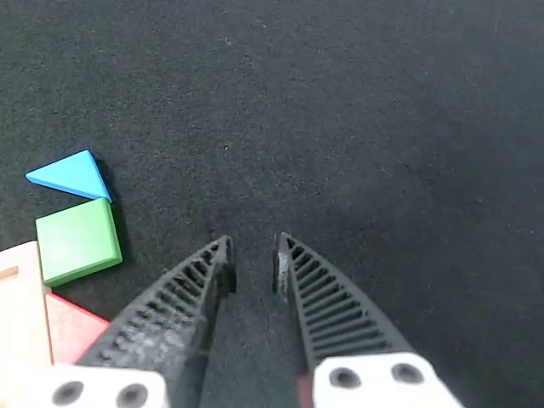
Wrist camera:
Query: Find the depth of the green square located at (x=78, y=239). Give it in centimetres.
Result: About 18.8 cm
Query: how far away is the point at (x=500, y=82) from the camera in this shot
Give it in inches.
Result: About 8.8 in
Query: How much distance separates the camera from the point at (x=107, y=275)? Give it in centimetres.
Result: About 18.8 cm
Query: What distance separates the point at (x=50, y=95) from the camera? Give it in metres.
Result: About 0.241 m
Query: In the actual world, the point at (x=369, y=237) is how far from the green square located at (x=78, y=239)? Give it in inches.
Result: About 5.6 in
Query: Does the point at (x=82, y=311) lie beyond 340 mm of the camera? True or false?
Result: False
